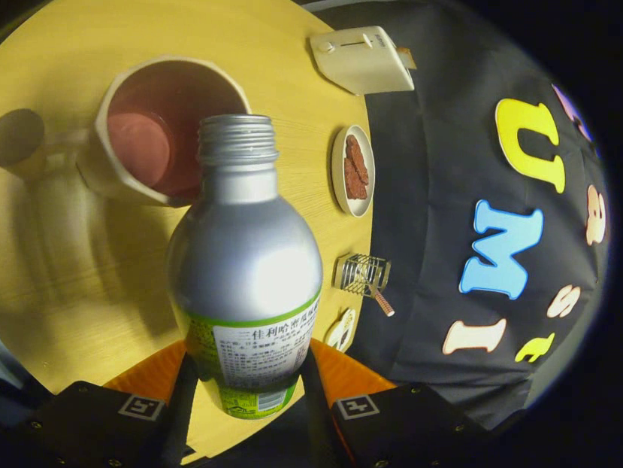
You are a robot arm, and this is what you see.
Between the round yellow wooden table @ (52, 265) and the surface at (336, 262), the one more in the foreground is the round yellow wooden table @ (52, 265).
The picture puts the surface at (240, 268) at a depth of 7.1 cm.
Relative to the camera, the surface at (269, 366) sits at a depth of 8.8 cm.
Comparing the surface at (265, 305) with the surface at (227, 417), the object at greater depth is the surface at (227, 417).
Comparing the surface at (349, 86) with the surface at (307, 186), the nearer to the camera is the surface at (307, 186).
